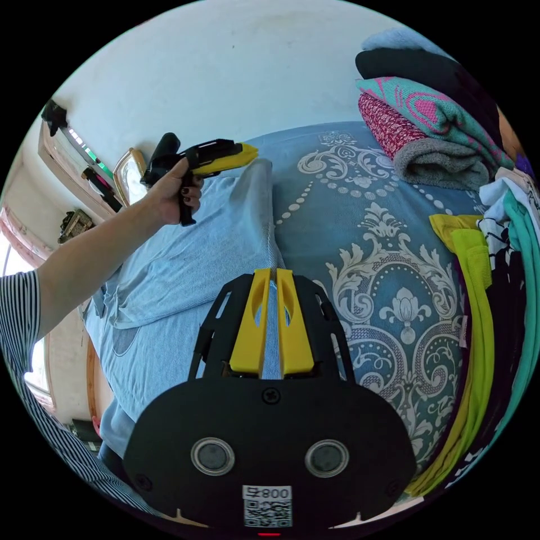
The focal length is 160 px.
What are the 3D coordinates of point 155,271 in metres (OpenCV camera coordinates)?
(-0.355, -0.007, 0.402)

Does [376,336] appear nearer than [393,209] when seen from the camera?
Yes

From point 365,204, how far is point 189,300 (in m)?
0.403

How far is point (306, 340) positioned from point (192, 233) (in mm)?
433

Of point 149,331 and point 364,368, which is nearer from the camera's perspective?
point 364,368

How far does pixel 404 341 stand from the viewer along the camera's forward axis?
0.484ft

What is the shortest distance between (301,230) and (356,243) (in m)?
0.102

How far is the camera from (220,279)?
291mm

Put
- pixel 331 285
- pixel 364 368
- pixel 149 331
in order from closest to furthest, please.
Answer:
pixel 364 368, pixel 331 285, pixel 149 331

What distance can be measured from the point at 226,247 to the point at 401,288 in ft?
1.061

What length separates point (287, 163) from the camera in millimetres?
402

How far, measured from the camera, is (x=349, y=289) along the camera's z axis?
0.205 m

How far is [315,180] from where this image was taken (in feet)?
1.085

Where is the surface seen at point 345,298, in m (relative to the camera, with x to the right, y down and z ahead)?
(0.102, 0.034, 0.202)

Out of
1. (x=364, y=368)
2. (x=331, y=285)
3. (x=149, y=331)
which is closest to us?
(x=364, y=368)

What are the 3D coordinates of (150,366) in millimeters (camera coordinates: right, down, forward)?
(-288, 218, 266)

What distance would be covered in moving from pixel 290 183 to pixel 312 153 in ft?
0.551

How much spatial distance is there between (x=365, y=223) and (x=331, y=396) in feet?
0.903

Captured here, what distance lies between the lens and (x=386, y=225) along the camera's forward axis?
22.1cm

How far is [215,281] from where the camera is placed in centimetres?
29.4

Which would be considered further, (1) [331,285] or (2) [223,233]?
(2) [223,233]

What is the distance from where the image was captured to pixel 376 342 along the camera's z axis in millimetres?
163

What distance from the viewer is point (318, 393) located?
1.76 inches
